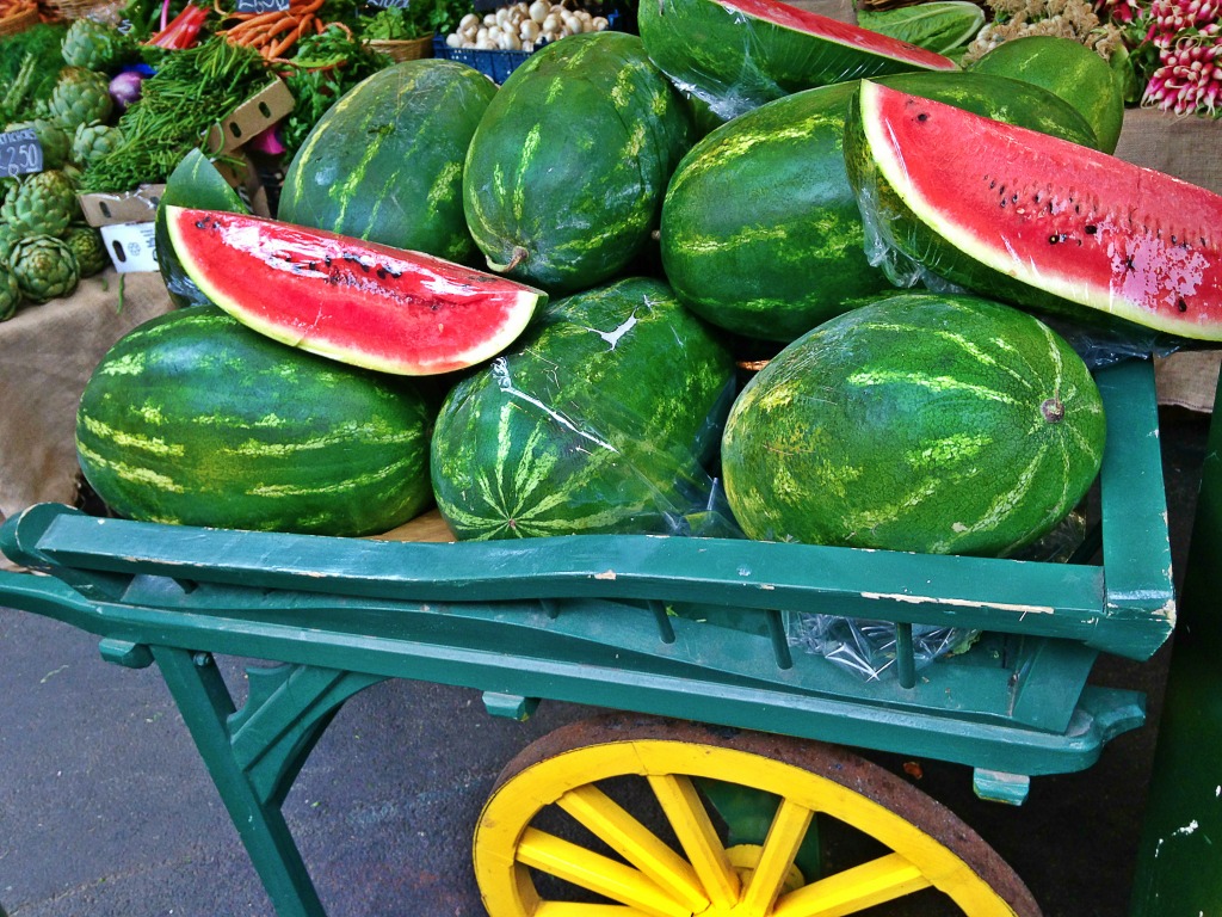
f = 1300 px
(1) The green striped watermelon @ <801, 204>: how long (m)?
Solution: 0.36 metres
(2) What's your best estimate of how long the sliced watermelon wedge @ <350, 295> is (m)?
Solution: 0.33 metres
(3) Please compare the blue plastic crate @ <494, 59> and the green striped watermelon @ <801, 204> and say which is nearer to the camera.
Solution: The green striped watermelon
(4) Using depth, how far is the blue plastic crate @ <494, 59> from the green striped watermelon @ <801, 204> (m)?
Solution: 1.33 metres
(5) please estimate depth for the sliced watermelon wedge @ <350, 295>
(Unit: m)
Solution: 1.21 metres
